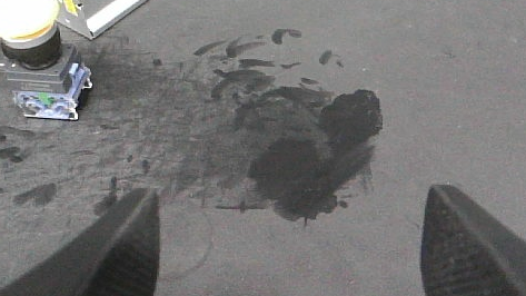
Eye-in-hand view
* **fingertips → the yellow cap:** 238 millimeters
